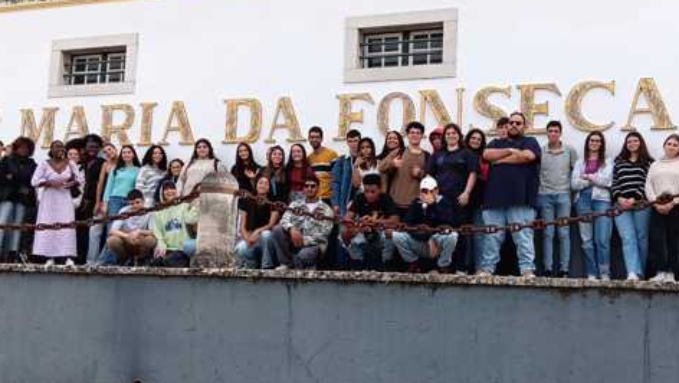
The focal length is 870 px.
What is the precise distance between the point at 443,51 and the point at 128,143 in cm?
387

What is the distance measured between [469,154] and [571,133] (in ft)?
5.10

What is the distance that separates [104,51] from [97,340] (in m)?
4.92

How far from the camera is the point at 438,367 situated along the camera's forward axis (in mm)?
6120

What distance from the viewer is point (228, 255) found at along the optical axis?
690 centimetres

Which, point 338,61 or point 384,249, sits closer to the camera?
point 384,249

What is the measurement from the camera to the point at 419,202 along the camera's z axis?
7.13m

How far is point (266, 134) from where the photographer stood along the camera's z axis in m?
9.79

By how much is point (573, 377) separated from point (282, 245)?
278 cm

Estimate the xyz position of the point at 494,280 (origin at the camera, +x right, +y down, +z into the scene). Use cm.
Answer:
(108, 62, 602)

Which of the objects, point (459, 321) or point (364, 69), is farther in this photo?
point (364, 69)

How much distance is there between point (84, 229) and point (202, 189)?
300cm

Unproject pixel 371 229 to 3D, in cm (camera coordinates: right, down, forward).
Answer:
(26, 30, 691)

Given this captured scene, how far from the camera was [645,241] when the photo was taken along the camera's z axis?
23.5ft

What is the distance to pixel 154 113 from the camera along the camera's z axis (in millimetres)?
10362

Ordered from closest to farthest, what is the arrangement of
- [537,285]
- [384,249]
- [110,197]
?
[537,285] < [384,249] < [110,197]

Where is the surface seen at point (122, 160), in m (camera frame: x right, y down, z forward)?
(-2.33, -0.33, 9.53)

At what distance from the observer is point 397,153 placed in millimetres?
8090

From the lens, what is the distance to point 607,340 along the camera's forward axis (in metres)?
5.72

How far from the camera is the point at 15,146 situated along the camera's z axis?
9.40 metres

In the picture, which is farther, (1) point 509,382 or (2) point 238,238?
(2) point 238,238

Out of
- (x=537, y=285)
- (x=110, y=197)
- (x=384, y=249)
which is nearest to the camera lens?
(x=537, y=285)

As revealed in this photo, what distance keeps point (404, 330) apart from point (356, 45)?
14.2 feet
